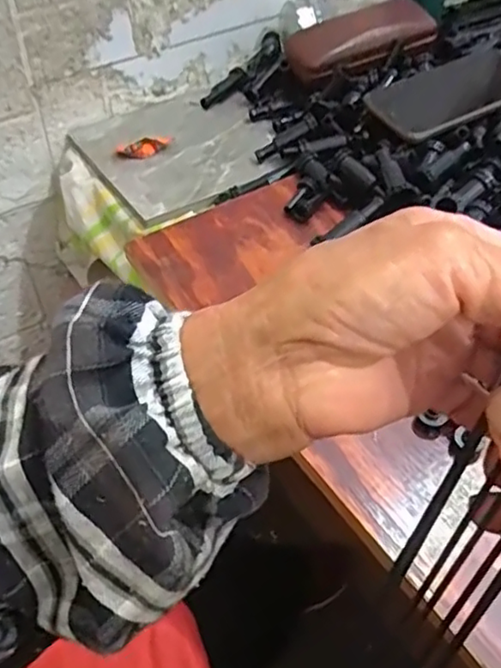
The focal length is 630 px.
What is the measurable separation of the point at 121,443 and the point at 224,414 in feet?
0.114

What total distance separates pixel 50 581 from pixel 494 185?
447mm

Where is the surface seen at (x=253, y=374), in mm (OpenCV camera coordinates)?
(1, 13, 202)

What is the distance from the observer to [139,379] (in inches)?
8.24

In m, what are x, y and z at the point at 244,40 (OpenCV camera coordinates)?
(-0.008, -0.350, 0.759)

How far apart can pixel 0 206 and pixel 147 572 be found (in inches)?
23.88

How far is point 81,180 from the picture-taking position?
2.171 feet

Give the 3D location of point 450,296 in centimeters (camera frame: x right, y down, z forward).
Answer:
(5.8, -1.1, 18.6)

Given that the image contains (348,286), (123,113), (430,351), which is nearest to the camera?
(348,286)

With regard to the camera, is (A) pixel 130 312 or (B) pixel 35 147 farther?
(B) pixel 35 147

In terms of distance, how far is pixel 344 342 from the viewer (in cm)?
19.3

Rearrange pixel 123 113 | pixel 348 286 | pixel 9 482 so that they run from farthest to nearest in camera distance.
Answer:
1. pixel 123 113
2. pixel 9 482
3. pixel 348 286

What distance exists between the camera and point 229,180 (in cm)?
63.2

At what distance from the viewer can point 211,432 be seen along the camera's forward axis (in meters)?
0.210

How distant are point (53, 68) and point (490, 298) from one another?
599 mm

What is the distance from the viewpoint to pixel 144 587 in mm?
214

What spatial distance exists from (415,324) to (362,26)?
585 millimetres

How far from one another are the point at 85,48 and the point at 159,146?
128 mm

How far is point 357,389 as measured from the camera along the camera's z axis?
0.675ft

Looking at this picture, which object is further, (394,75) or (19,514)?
(394,75)

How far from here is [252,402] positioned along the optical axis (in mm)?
203

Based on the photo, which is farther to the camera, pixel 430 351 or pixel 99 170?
pixel 99 170

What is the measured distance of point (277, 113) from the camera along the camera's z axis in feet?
2.298
